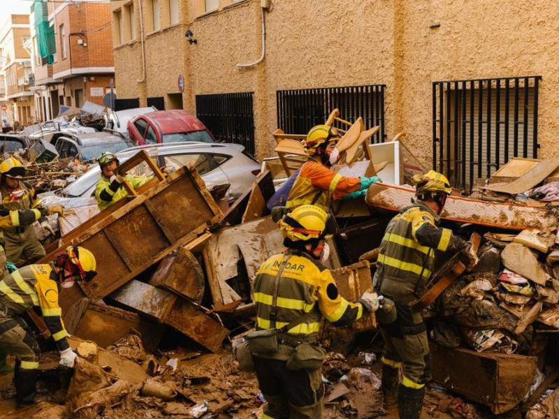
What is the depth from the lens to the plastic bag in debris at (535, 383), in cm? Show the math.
Opposite edges: (539, 368), (525, 401)
True span parallel to the image plane ≈ 29.6 cm
Span in the image = √((539 − 525)² + (401 − 368)²) = 36 px
Focal length ≈ 620 px
Distance = focal length × true span / span in the image = 620 × 29.6 / 36 = 509.8 cm
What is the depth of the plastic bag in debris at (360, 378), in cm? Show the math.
Opposite edges: (340, 378), (380, 383)
True span parallel to the image plane ≈ 37.2 cm
Span in the image = √((380 − 340)² + (383 − 378)²) = 40 px
Distance = focal length × true span / span in the image = 620 × 37.2 / 40 = 576.6 cm
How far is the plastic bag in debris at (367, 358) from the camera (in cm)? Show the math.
Opposite edges: (358, 358), (376, 358)
True span parallel to the image plane ≈ 16.8 cm
Span in the image = 376 − 358 = 18 px
Distance = focal length × true span / span in the image = 620 × 16.8 / 18 = 578.7 cm
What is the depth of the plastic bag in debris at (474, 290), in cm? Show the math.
Opposite edges: (463, 297), (487, 279)
True span parallel to the image plane ≈ 25.0 cm
Span in the image = √((487 − 463)² + (297 − 279)²) = 30 px
Distance = focal length × true span / span in the image = 620 × 25.0 / 30 = 516.7 cm
